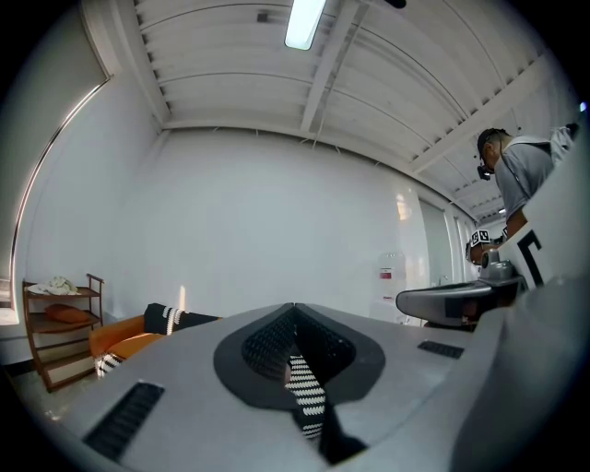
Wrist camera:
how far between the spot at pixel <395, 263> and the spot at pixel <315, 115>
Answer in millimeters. 1909 millimeters
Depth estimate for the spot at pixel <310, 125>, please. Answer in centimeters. 141.7 centimeters
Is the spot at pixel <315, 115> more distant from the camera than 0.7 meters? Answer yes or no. yes
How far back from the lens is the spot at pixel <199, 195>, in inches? 48.6 inches
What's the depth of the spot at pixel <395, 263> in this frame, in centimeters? 118.8 centimeters
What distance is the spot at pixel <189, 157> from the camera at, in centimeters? 130.1 centimeters
